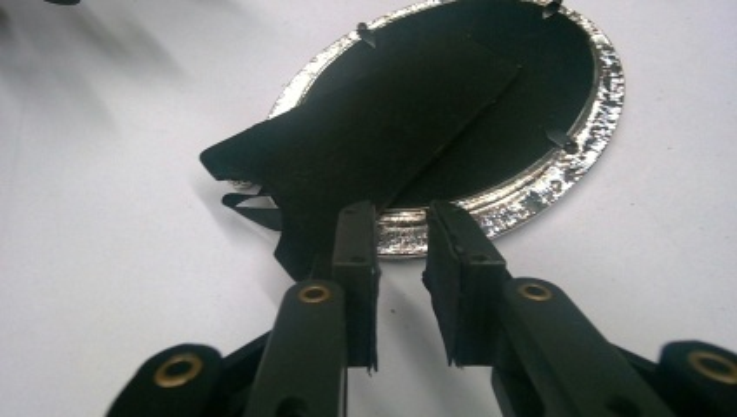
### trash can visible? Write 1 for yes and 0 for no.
0

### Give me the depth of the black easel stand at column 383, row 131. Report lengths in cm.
14.0 centimetres

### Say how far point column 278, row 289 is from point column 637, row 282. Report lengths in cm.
11.8 centimetres

